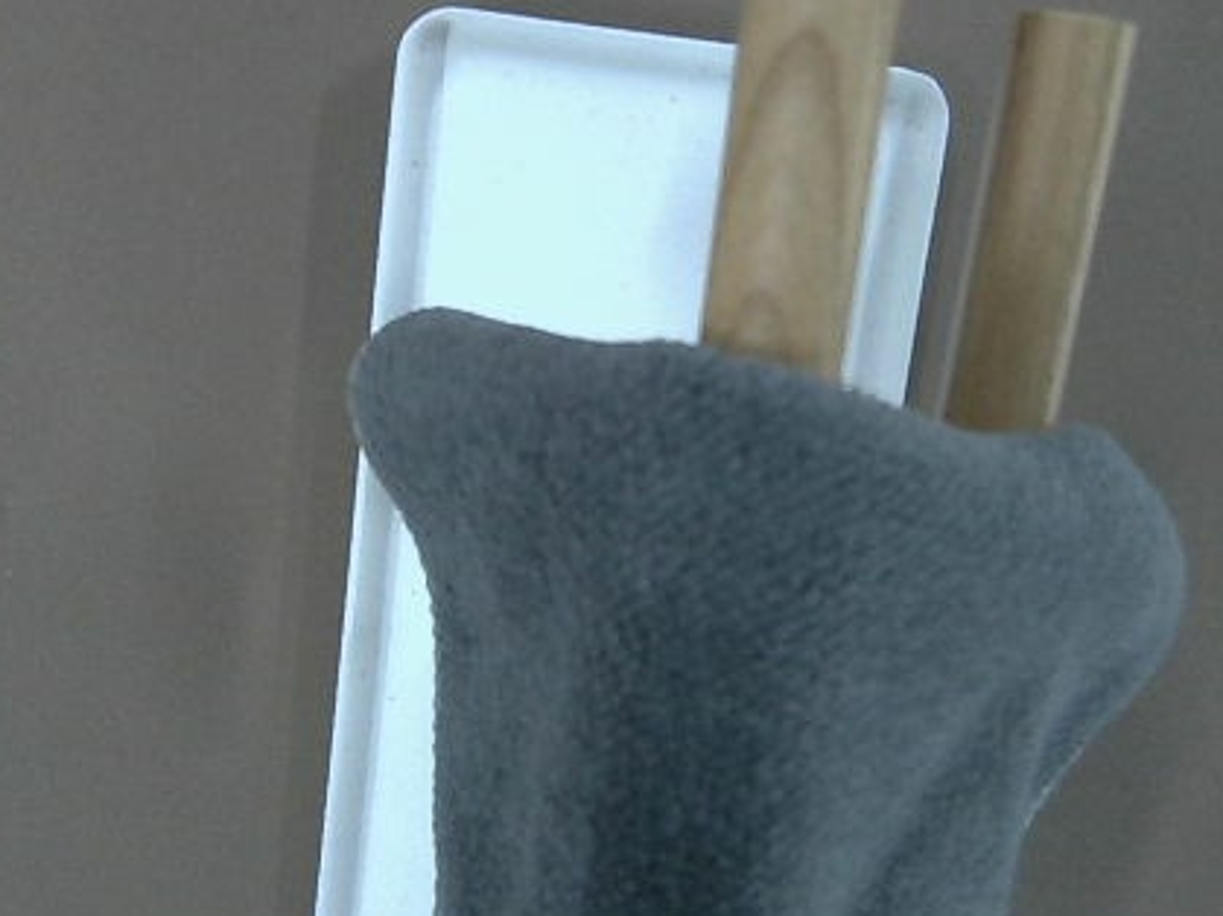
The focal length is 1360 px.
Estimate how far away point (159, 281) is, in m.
0.260
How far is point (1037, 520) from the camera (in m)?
0.129
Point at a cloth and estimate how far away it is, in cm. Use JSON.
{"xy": [783, 634], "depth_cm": 11.9}
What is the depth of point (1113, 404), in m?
0.284
